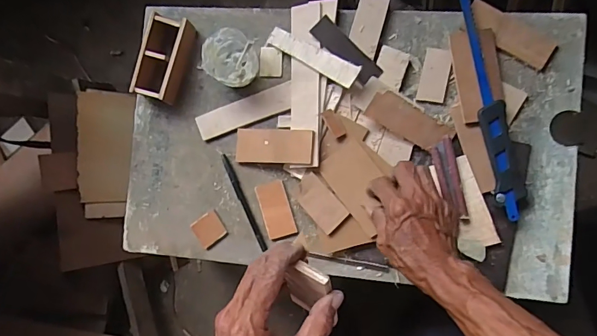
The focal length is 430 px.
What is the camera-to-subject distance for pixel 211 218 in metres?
0.58

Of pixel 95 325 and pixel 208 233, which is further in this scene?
pixel 95 325

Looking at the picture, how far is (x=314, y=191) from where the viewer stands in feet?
1.78

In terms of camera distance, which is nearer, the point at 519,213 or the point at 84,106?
the point at 519,213

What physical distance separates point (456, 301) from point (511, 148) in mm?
221

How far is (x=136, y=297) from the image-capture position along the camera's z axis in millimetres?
1038

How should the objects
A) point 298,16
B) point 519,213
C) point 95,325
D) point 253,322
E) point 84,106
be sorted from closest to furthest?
point 253,322
point 519,213
point 298,16
point 84,106
point 95,325

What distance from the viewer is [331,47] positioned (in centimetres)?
54.5

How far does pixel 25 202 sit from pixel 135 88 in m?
0.83

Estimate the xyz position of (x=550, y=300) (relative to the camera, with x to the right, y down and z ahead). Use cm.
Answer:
(29.8, 15.7, 50.9)

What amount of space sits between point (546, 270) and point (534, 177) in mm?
111

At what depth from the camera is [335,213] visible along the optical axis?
1.756 feet

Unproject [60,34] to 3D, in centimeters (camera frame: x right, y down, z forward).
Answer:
(-68.6, -38.5, 124.1)

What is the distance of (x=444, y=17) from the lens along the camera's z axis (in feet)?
1.77

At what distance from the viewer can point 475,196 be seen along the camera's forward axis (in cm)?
51.8

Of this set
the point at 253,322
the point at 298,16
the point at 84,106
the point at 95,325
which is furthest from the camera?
the point at 95,325

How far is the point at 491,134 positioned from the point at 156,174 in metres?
0.44

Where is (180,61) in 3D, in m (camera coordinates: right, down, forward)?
(-0.162, -0.147, 0.594)

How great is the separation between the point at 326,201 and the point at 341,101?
0.421 feet

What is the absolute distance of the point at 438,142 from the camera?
52.0 cm

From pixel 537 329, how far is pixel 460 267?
0.284 feet

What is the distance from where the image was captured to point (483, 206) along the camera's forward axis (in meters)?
0.51

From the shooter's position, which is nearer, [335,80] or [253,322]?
[253,322]
